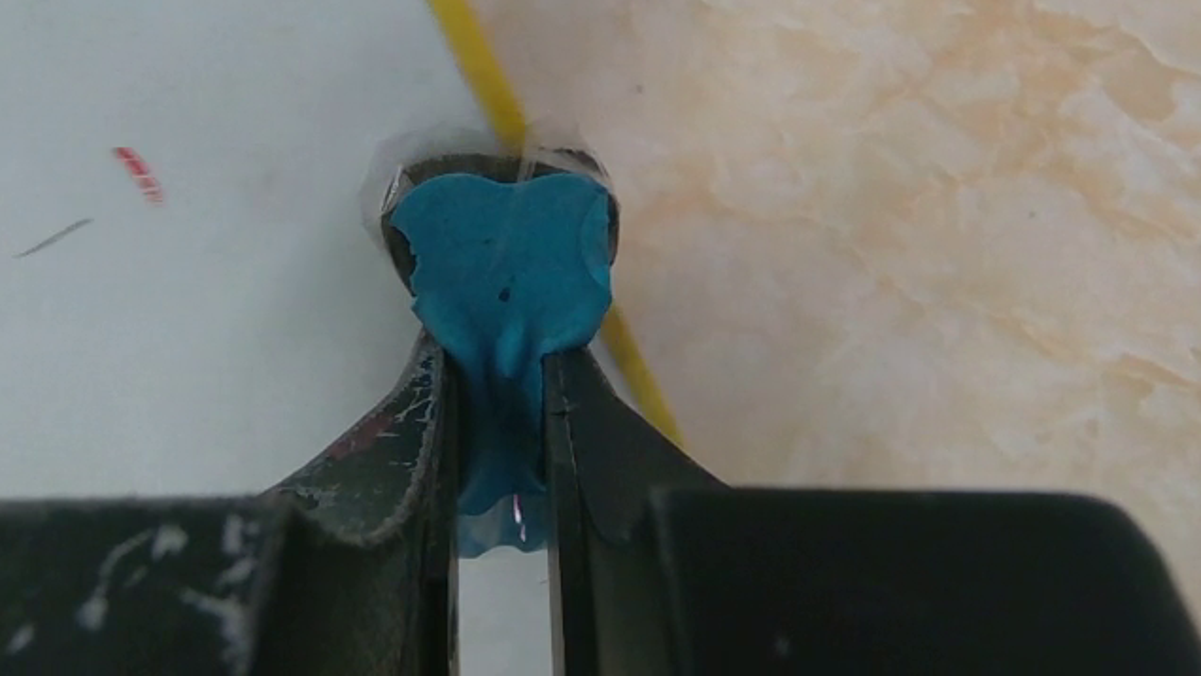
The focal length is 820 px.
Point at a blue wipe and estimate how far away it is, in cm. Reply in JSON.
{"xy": [508, 240], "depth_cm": 11.9}
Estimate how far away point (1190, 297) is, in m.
0.252
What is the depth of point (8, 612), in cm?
3.2
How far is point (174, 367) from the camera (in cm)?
27.8
